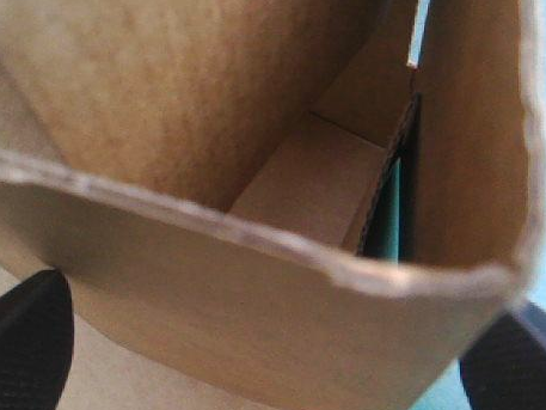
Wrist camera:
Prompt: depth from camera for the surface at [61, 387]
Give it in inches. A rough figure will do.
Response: 5 inches

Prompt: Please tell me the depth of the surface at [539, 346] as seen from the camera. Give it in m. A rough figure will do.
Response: 0.10 metres

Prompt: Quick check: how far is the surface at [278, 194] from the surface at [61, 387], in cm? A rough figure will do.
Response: 14 centimetres

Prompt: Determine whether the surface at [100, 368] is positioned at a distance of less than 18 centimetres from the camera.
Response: no

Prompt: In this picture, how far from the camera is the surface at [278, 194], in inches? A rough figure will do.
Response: 9 inches

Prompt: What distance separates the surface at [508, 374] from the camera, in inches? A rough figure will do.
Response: 4 inches

